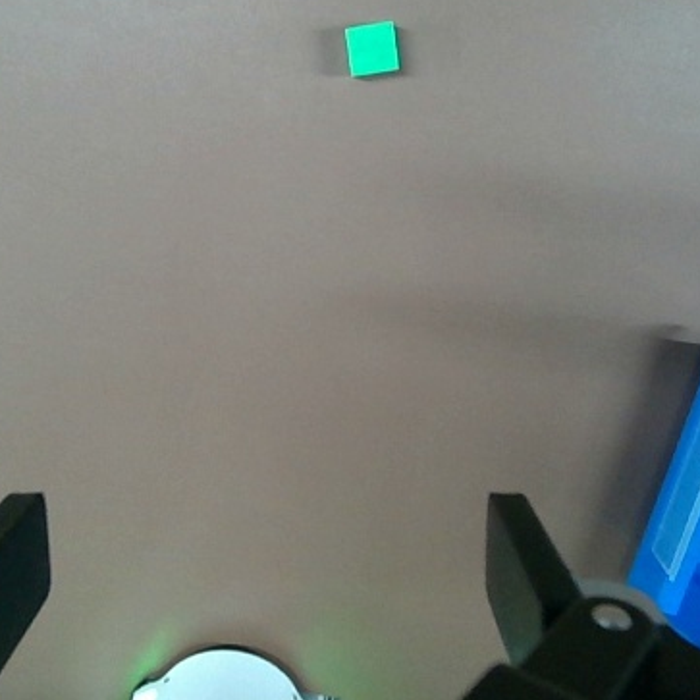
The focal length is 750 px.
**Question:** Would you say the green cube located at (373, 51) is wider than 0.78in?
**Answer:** Yes.

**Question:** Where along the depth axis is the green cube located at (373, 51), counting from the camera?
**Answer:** 0.549m.

